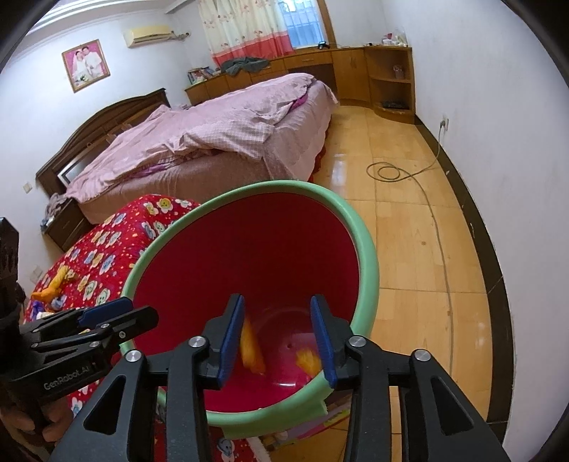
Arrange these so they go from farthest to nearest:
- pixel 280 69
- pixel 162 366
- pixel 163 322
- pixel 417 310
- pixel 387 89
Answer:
pixel 280 69 > pixel 387 89 > pixel 417 310 > pixel 163 322 > pixel 162 366

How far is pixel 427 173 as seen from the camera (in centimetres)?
109.3

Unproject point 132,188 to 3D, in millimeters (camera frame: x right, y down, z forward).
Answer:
(-757, -281, 920)

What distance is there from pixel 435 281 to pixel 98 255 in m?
0.989

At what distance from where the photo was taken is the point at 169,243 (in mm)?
244

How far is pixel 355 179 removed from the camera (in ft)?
3.915

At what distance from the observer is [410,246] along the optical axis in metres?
0.798

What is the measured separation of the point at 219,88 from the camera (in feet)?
8.430

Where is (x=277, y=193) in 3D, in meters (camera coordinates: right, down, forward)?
(-0.002, -0.055, 0.236)

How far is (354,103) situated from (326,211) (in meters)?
2.783

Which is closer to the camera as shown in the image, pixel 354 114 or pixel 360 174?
pixel 360 174

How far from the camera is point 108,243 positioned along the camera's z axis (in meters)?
0.312

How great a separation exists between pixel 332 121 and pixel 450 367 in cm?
222.7

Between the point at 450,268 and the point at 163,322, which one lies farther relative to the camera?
the point at 450,268

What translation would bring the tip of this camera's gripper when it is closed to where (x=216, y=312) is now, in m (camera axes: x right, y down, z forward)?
(-0.097, 0.068, 0.184)

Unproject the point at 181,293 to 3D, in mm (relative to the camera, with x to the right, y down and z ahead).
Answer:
(-127, 64, 259)

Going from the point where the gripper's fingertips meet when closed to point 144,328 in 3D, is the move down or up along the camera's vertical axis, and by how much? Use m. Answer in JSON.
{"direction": "down", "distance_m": 0.028}

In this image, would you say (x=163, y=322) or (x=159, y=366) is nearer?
(x=159, y=366)

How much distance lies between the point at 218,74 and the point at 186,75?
62.1cm

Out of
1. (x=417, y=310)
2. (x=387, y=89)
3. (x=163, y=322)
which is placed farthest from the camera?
(x=387, y=89)

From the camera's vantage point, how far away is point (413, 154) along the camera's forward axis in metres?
1.267

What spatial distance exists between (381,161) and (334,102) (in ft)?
3.115

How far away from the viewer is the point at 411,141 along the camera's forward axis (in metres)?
1.394

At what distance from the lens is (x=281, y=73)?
7.302 ft

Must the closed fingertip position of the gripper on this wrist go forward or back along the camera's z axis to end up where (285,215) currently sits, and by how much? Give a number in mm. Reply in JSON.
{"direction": "forward", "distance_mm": 120}

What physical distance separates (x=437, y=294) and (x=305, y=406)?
2.519 ft

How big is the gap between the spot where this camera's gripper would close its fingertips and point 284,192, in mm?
136
